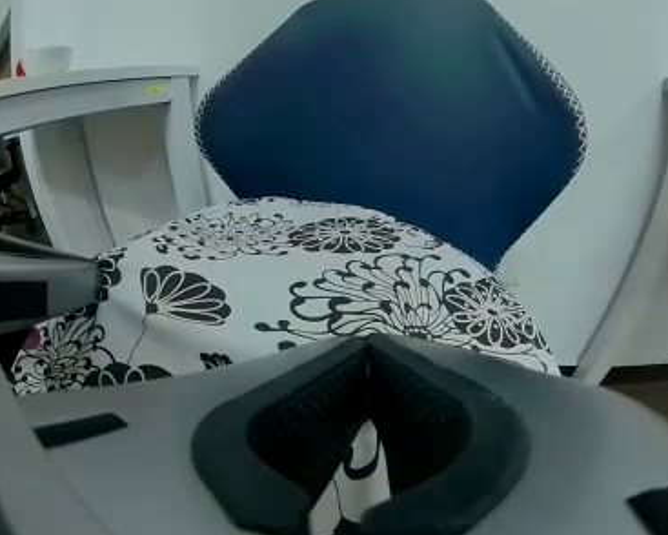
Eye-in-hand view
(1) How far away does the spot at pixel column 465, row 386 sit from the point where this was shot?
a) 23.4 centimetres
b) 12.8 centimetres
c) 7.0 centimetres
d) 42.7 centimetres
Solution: c
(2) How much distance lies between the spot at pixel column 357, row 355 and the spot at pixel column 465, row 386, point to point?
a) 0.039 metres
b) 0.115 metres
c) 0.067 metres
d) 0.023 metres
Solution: a
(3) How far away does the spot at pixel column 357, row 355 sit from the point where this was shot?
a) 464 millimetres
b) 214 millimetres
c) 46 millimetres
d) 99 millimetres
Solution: d
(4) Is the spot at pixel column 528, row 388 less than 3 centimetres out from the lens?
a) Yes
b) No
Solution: b
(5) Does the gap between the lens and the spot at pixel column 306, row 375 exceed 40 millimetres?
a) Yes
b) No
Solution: a
